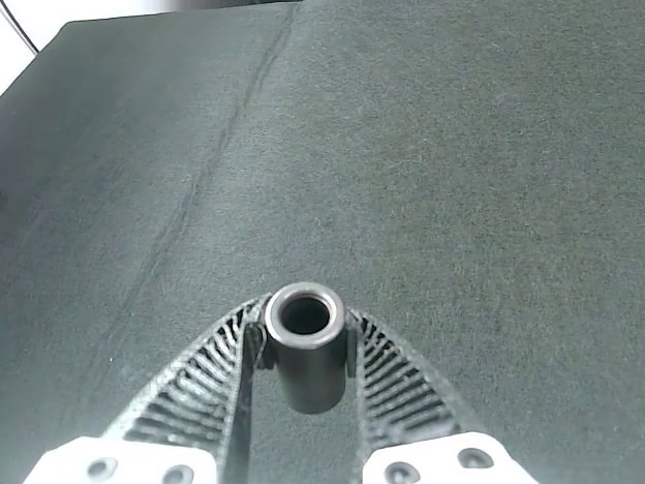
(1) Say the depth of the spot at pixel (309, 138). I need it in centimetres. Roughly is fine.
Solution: 31 cm
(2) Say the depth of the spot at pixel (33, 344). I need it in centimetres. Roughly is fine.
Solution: 30 cm
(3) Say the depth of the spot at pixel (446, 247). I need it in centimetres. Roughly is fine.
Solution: 24 cm
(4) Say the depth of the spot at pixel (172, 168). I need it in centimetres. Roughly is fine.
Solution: 34 cm
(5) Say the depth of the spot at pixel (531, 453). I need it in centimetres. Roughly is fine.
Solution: 19 cm
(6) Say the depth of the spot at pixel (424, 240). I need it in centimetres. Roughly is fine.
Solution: 25 cm
